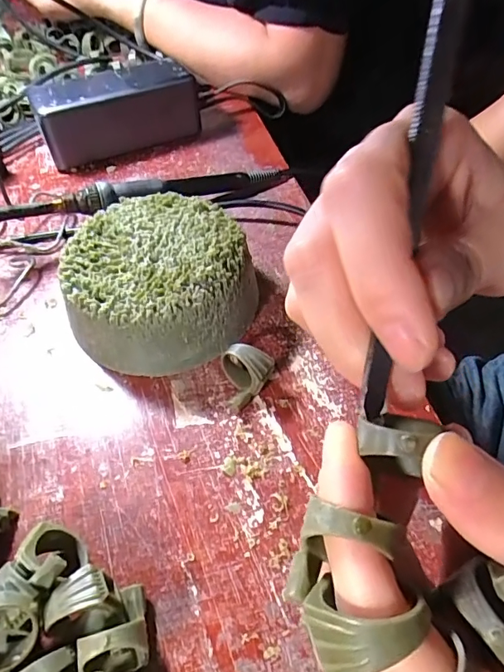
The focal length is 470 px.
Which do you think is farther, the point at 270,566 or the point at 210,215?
the point at 210,215

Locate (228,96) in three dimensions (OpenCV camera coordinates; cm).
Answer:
(-2.2, -22.1, 43.2)

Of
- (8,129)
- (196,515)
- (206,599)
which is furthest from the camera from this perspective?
(8,129)

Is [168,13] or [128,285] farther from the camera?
[168,13]

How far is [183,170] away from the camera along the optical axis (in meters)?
0.385

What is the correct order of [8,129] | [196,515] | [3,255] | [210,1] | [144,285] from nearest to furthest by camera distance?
1. [196,515]
2. [144,285]
3. [3,255]
4. [8,129]
5. [210,1]

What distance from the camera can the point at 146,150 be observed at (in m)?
0.399

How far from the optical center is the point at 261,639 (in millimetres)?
172

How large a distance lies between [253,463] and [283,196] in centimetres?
21.9

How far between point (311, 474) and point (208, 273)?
11.0 cm

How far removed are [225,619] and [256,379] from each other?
101 millimetres

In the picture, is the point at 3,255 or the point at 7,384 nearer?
the point at 7,384

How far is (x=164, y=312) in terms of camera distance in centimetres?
22.7

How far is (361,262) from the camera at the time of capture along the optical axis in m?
0.103

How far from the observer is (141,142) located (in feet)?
1.386

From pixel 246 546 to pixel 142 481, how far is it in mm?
56

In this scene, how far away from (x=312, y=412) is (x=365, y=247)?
145mm

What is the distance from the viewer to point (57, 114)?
35.7cm

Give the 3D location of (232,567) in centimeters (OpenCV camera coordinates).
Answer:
(-0.8, 9.4, 18.9)

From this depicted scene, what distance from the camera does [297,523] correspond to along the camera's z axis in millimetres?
199

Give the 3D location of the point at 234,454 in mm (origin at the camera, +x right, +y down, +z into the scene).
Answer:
(-8, 56, 221)

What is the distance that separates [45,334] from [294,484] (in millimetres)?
168

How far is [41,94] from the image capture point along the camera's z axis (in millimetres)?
363
